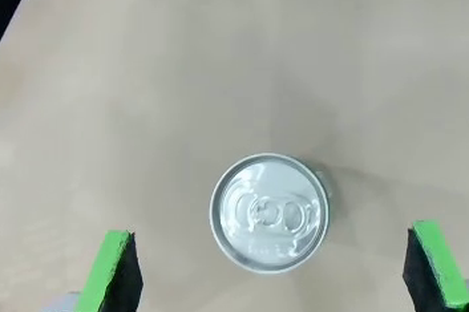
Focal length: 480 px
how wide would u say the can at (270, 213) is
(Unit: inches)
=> approximately 2.0 inches
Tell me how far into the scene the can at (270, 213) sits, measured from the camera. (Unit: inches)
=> approximately 8.0 inches
